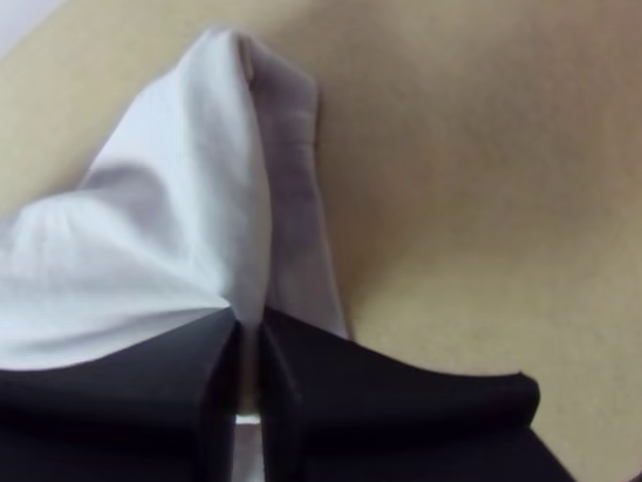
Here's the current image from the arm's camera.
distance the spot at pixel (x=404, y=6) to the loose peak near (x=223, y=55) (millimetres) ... 72
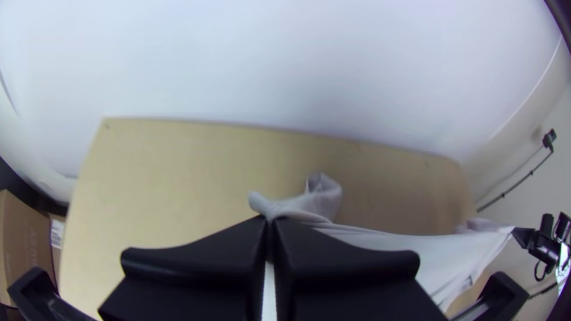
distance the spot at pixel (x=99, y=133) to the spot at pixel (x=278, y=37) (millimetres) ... 396
